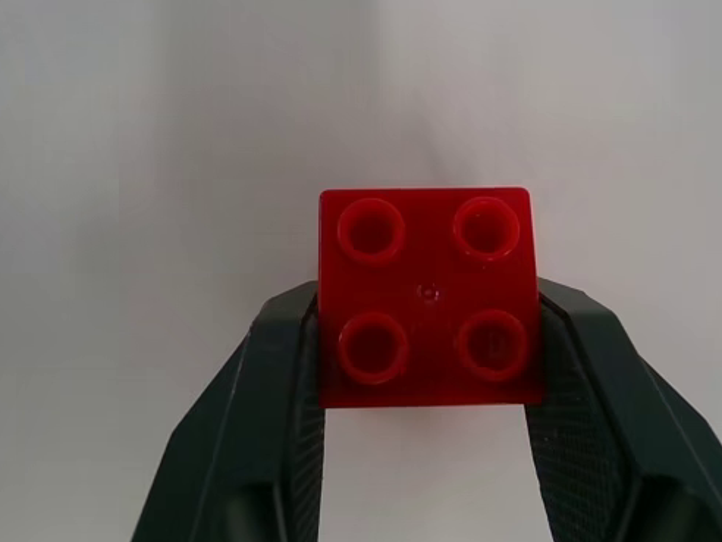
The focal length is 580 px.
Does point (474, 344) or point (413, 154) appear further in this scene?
point (413, 154)

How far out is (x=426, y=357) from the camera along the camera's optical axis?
0.080m

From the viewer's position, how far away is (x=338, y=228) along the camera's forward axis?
8.2cm

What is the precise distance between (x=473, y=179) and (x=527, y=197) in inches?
2.08

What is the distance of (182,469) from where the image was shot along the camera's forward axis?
0.062 metres

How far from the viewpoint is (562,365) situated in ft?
0.236

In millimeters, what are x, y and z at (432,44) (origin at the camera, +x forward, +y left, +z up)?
(144, -18, 57)

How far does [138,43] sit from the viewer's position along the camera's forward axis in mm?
144

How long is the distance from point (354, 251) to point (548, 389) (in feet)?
0.107

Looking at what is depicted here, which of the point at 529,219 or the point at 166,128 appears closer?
the point at 529,219

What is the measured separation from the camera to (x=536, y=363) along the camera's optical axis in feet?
0.261

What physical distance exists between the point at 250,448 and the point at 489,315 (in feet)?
0.118

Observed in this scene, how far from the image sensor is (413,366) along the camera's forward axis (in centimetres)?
8.0

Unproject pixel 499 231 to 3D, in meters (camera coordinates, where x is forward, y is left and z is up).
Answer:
(0.082, -0.020, 0.006)

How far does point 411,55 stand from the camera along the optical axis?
14.3cm

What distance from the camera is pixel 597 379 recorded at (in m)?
0.065

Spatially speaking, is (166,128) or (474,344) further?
(166,128)

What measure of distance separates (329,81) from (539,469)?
0.100 metres

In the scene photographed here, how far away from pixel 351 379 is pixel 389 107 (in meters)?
0.080

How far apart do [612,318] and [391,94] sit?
8.7cm

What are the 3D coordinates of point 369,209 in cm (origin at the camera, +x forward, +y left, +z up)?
(8.2, -0.1, 0.9)
